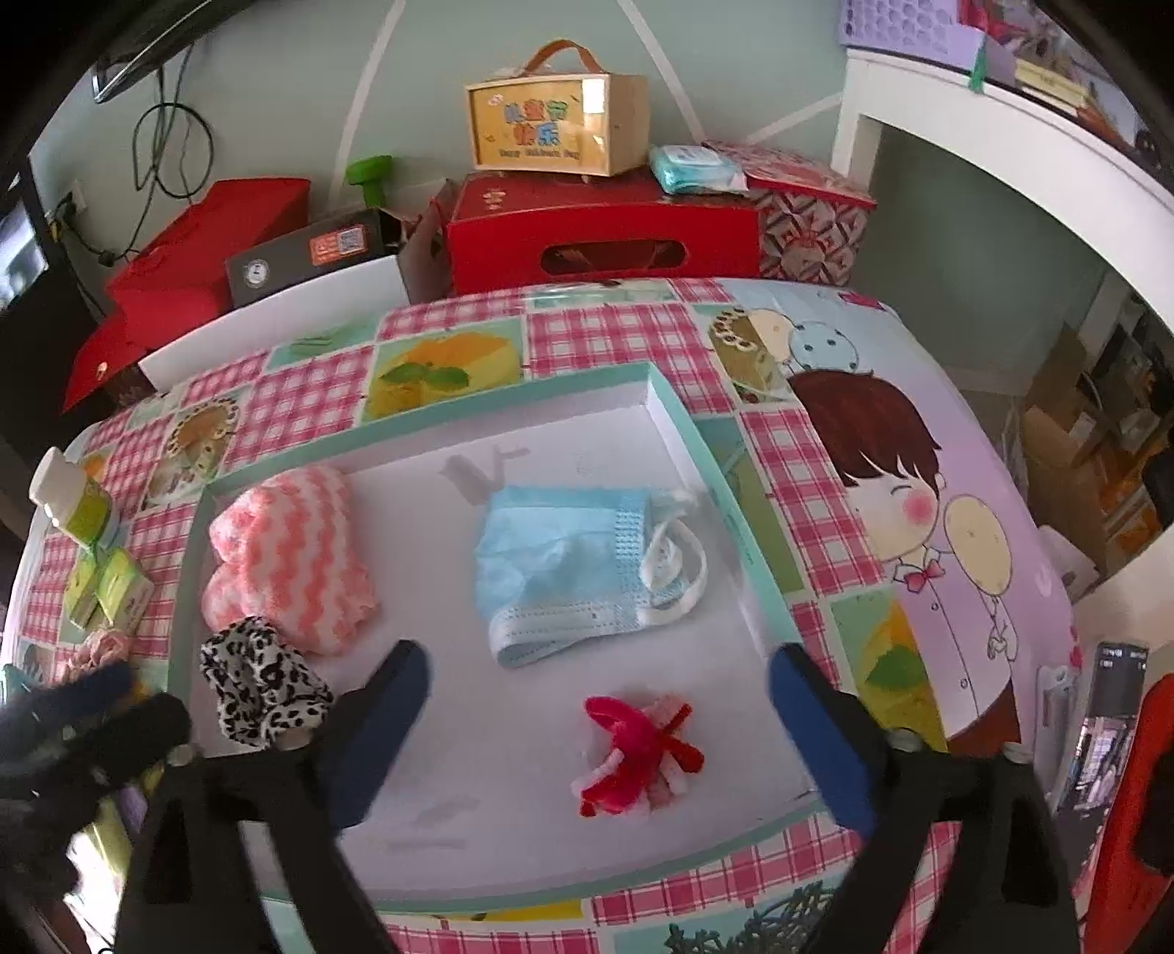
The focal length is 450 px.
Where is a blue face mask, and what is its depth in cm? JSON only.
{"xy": [566, 558], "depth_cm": 17.7}
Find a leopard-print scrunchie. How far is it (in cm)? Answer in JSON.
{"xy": [257, 679], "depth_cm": 13.0}
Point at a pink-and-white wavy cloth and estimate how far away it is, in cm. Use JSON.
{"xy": [290, 555], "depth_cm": 15.5}
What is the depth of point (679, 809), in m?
0.146
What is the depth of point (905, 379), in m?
0.272
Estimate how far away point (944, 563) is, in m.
0.191
